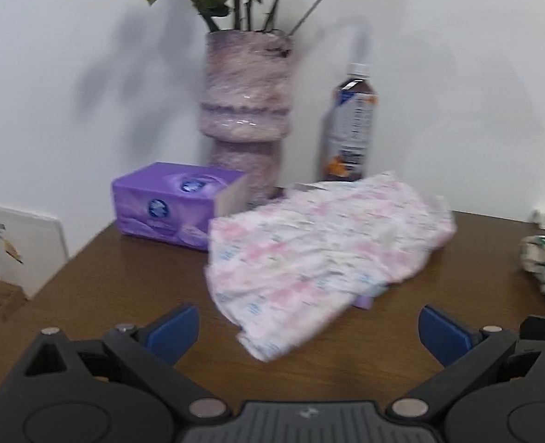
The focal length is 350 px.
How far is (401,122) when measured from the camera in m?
0.506

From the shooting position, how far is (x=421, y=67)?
46.3cm

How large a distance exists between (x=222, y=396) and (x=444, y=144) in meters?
0.495

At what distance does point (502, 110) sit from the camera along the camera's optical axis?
45.9 cm

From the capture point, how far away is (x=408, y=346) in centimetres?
25.5

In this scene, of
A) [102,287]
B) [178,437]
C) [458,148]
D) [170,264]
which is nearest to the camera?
[178,437]

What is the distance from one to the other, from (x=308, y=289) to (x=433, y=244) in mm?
169

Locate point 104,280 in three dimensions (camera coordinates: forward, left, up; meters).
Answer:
(0.312, 0.168, -0.057)

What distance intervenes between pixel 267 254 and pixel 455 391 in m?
0.259

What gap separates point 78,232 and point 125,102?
0.335 m

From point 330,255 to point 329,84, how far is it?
1.019 ft

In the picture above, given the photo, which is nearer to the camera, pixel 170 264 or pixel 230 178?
pixel 170 264

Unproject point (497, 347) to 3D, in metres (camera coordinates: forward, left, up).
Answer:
(0.075, -0.060, -0.034)

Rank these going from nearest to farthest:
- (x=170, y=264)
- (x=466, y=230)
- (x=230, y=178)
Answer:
(x=170, y=264) < (x=230, y=178) < (x=466, y=230)

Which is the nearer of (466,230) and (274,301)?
(274,301)

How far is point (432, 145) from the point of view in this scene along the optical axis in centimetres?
51.1

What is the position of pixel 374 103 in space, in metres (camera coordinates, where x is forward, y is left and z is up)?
(0.446, -0.139, 0.166)

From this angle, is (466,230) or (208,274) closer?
(208,274)

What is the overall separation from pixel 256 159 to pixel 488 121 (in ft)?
1.255

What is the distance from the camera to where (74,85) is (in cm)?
57.6

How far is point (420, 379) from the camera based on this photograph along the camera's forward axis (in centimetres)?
22.3

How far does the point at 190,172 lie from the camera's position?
0.390 meters

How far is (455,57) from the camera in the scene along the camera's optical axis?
444 millimetres
